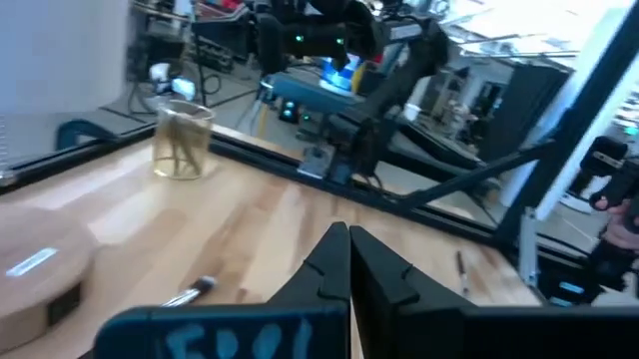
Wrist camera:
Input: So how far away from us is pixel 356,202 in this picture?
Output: 63.9 cm from the camera.
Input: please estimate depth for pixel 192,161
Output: It's 50.3 cm away.
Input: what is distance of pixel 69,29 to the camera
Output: About 16.5 cm.
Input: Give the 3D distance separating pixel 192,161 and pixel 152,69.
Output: It comes to 316.5 cm.
